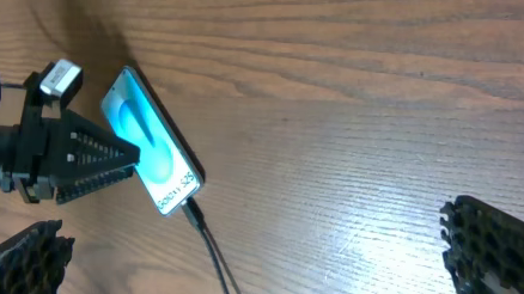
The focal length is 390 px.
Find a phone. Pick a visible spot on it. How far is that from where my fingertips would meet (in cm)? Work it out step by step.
Where the fingertips would meet: pixel (238, 243), depth ≈ 9.5 cm
Phone: pixel (169, 173), depth ≈ 37.5 cm
Ahead = object depth − fingertip depth = 37.5 − 9.5 = 28.0 cm
Right of the fingertips ≈ -6.7 cm
Down from the fingertips ≈ 3.6 cm
Distance = √(ahead² + right² + down²) = √(28.0² + (-6.7)² + 3.6²) = 29.0 cm
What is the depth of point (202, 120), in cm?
35.6
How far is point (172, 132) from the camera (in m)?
0.374
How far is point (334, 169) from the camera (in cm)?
28.8
